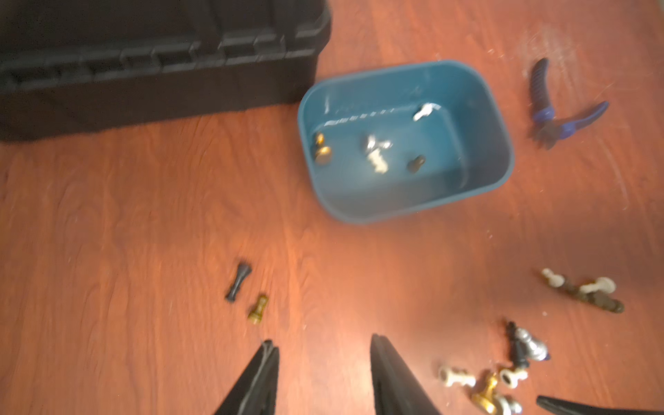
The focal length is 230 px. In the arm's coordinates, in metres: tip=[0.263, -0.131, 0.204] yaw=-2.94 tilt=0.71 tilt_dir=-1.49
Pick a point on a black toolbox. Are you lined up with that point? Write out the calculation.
Black toolbox: pixel (144, 90)
Going straight down, the gripper lands at: (311, 294)
Error right in the image ≈ -0.186 m
Error up in the image ≈ 0.205 m
Image right, in the arm's axes = (cos(yaw), sin(yaw)) = (cos(-2.94), sin(-2.94)) = (-0.980, -0.200)
Image up, in the arm's axes = (-sin(yaw), cos(yaw)) = (0.200, -0.980)
Move = error right × image right + error up × image up = -0.186 × (-0.980, -0.200) + 0.205 × (0.200, -0.980) = (0.223, -0.164) m
New position = tip + move = (0.263, -0.131) + (0.223, -0.164) = (0.486, -0.295) m
Distance to move = √(0.223² + (-0.164)²) = 0.277 m
Lined up (within 0.02 m)? 0.277 ≥ 0.02, so no
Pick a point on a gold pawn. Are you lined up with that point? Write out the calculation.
Gold pawn: pixel (258, 309)
Going straight down, the gripper lands at: (311, 294)
Error right in the image ≈ -0.061 m
Error up in the image ≈ -0.014 m
Image right, in the arm's axes = (cos(yaw), sin(yaw)) = (cos(-2.94), sin(-2.94)) = (-0.980, -0.200)
Image up, in the arm's axes = (-sin(yaw), cos(yaw)) = (0.200, -0.980)
Move = error right × image right + error up × image up = -0.061 × (-0.980, -0.200) + (-0.014) × (0.200, -0.980) = (0.057, 0.026) m
New position = tip + move = (0.263, -0.131) + (0.057, 0.026) = (0.320, -0.105) m
Distance to move = √(0.057² + 0.026²) = 0.063 m
Lined up (within 0.02 m)? 0.063 ≥ 0.02, so no
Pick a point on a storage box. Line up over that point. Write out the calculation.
Storage box: pixel (360, 206)
Going straight down, the gripper lands at: (311, 294)
Error right in the image ≈ 0.063 m
Error up in the image ≈ 0.104 m
Image right, in the arm's axes = (cos(yaw), sin(yaw)) = (cos(-2.94), sin(-2.94)) = (-0.980, -0.200)
Image up, in the arm's axes = (-sin(yaw), cos(yaw)) = (0.200, -0.980)
Move = error right × image right + error up × image up = 0.063 × (-0.980, -0.200) + 0.104 × (0.200, -0.980) = (-0.041, -0.115) m
New position = tip + move = (0.263, -0.131) + (-0.041, -0.115) = (0.222, -0.246) m
Distance to move = √((-0.041)² + (-0.115)²) = 0.122 m
Already lined up (within 0.02 m)? 0.122 ≥ 0.02, so no
